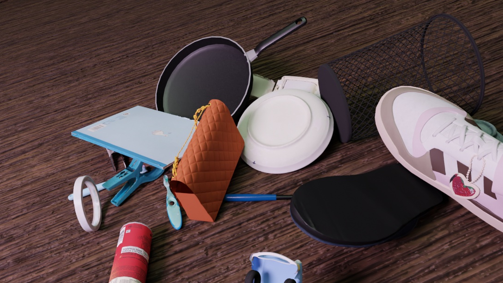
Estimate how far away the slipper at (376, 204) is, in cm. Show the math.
Opposite edges: (294, 223), (442, 193)
Actual size parallel to the image plane ≈ 20.8 cm
Size in pixels = √((442 - 294)² + (223 - 193)²) = 151 px
Focal length ≈ 430 px
Distance = focal length × actual size / size in pixels = 430 × 20.8 / 151 = 59.2 cm
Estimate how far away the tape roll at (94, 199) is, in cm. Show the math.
Opposite edges: (82, 176), (92, 231)
Actual size parallel to the image plane ≈ 9.4 cm
Size in pixels = √((92 - 82)² + (231 - 176)²) = 56 px
Distance = focal length × actual size / size in pixels = 430 × 9.4 / 56 = 72.2 cm
